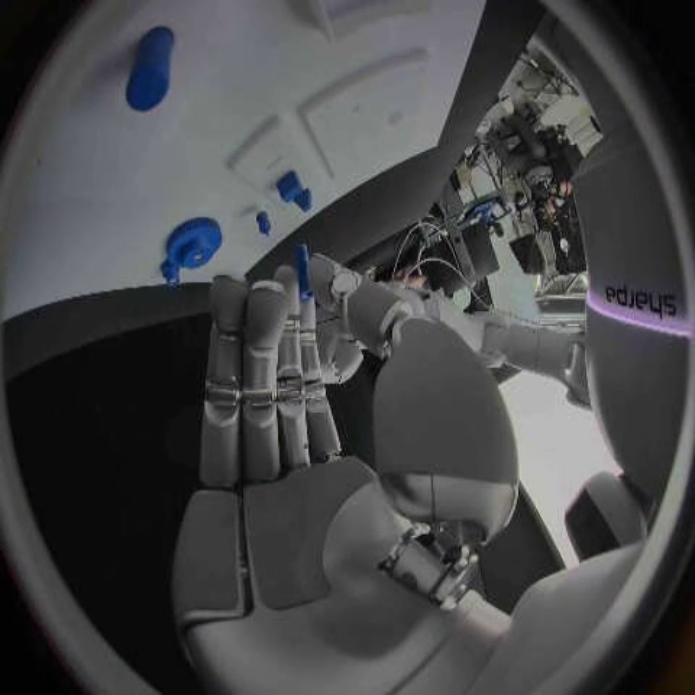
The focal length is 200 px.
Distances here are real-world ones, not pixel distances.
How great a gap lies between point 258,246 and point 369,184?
0.189m

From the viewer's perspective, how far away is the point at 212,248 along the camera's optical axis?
6.71 inches

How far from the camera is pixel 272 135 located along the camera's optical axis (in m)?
0.111

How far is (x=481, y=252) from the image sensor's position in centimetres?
102.7

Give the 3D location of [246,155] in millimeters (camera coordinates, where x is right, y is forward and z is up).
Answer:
(-76, 115, 122)

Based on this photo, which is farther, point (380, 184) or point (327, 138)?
point (380, 184)

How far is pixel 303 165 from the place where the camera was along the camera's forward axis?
6.30 inches

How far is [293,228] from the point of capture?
275mm

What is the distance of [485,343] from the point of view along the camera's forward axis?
39.1 cm

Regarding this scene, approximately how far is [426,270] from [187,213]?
1371 mm

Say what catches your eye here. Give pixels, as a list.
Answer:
- small blue peg (301, 268)

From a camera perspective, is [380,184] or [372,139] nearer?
[372,139]

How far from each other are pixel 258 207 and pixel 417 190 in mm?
335

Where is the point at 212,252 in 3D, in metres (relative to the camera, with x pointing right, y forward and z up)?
(-0.143, 0.176, 0.082)

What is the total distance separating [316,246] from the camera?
0.405 metres

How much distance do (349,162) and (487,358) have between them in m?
0.438

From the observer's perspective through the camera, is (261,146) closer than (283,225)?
Yes

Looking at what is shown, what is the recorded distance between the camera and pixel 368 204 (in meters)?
0.328
